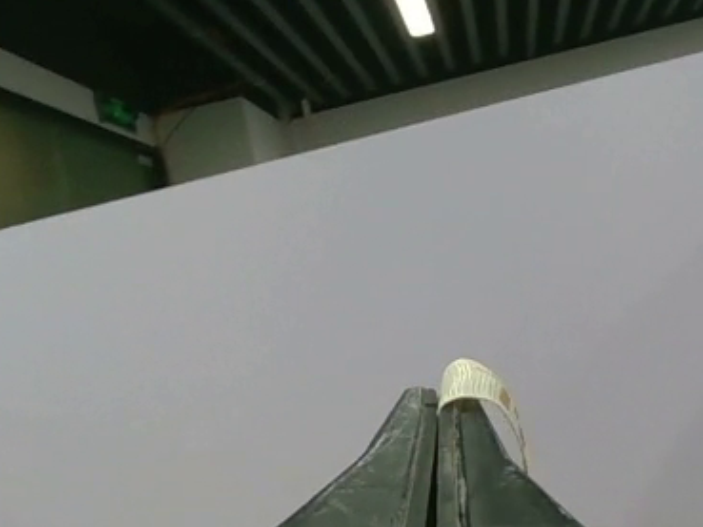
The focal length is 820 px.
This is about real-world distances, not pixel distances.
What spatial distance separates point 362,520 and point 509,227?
0.58 m

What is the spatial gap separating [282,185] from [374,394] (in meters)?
0.19

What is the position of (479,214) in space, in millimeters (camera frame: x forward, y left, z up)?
(654, -104, 39)

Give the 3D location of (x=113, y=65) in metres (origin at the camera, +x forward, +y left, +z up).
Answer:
(4.471, 1.228, 1.028)

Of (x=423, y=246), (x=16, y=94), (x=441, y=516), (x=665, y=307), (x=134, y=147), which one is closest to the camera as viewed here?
(x=441, y=516)

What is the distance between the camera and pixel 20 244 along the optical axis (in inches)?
30.24

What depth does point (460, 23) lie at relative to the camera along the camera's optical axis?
14.674 feet

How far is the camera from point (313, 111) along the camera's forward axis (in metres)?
5.27

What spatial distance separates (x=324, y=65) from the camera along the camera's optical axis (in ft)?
15.28

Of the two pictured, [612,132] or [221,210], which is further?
[221,210]

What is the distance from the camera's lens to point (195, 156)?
506.4cm

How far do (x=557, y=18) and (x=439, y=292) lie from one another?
4.07 metres

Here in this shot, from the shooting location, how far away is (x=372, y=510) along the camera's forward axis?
87 mm

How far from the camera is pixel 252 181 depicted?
0.70 meters

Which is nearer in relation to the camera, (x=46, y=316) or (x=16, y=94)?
(x=46, y=316)

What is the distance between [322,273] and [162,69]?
4172 millimetres

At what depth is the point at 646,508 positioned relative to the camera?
0.62m

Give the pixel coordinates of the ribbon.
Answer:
(477,379)
